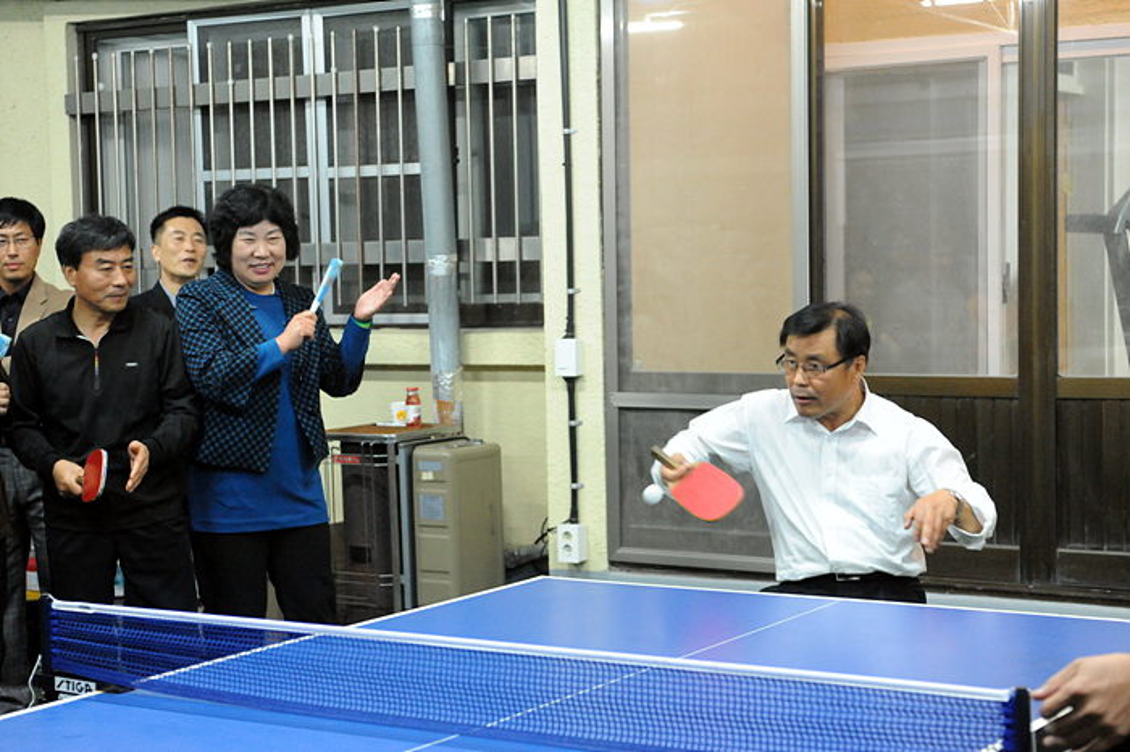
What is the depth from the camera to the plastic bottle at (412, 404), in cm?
607.4
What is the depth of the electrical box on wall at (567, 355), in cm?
576.6
